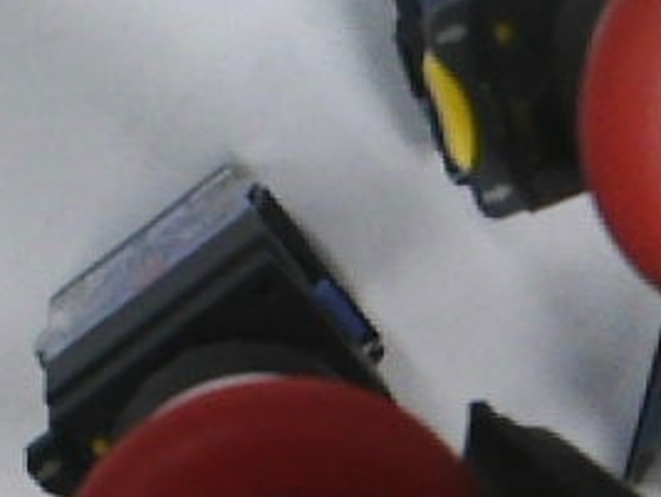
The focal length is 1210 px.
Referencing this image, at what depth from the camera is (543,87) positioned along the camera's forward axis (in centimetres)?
13.1

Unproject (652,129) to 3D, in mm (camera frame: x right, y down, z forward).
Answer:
(24, -9, 97)

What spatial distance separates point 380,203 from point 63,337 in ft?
0.168

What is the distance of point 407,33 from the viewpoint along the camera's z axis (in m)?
0.156

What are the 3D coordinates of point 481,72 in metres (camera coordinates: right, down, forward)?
(0.016, -0.019, 0.131)

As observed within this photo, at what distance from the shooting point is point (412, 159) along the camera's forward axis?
0.174 m

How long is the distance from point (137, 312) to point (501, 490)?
4.6 cm

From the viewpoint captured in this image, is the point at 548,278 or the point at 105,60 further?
the point at 548,278

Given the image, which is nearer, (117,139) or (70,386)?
(70,386)

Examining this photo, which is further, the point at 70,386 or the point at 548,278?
the point at 548,278

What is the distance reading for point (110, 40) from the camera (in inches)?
6.33

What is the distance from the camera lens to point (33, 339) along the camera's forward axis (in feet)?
0.559

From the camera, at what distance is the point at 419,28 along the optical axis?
0.141m

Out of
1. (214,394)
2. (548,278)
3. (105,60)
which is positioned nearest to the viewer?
(214,394)

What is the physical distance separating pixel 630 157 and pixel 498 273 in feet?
0.274

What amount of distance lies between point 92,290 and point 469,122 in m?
0.055

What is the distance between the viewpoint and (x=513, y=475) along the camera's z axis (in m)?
0.117

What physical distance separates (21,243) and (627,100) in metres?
0.096

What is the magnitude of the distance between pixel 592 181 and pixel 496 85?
0.102 feet

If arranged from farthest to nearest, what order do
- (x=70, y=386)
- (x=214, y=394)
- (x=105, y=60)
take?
1. (x=105, y=60)
2. (x=70, y=386)
3. (x=214, y=394)

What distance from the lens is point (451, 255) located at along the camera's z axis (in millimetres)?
179

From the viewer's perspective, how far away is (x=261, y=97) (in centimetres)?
16.7

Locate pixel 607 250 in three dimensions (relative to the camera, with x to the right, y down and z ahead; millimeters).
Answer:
(40, 0, 183)
